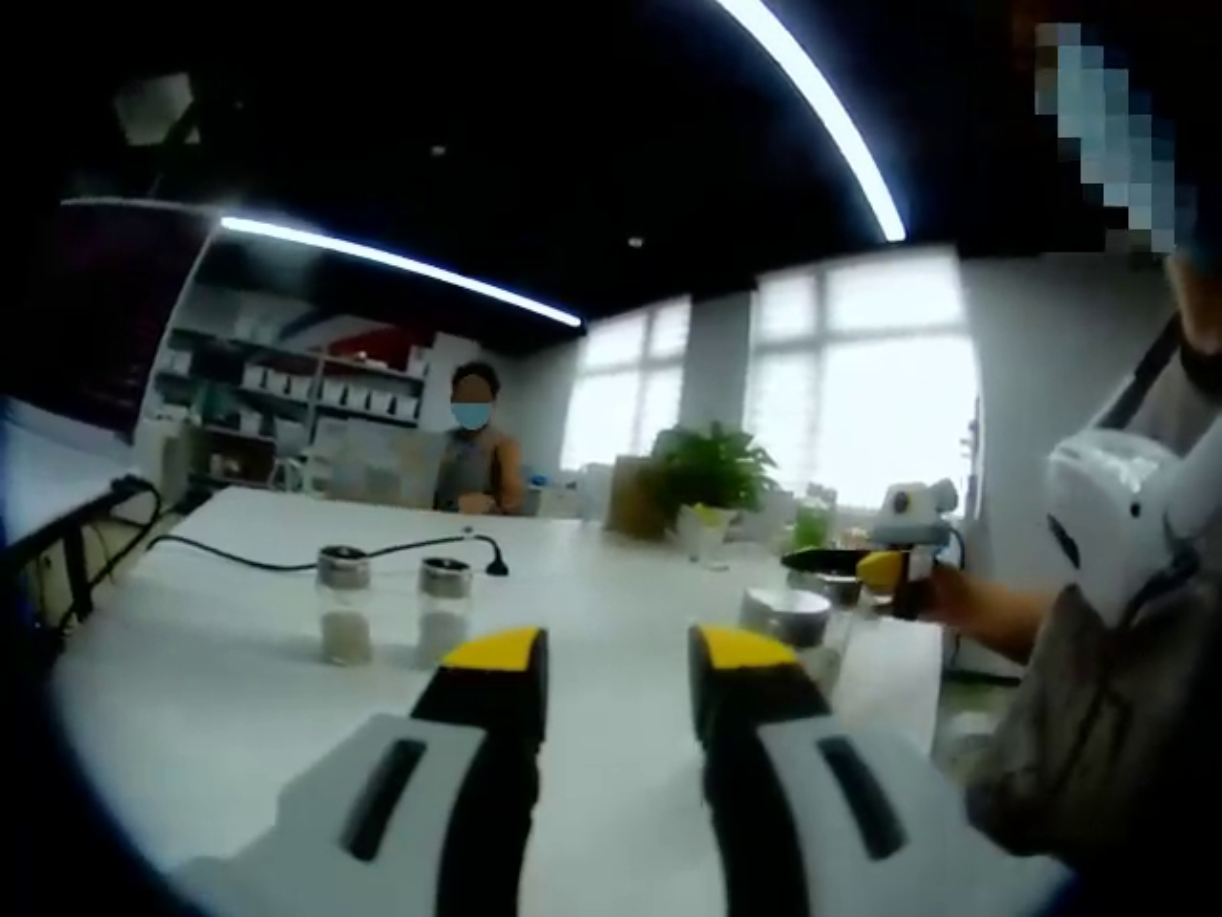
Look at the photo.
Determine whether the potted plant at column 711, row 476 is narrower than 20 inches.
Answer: yes
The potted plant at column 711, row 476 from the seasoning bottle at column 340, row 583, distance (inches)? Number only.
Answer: 39.0
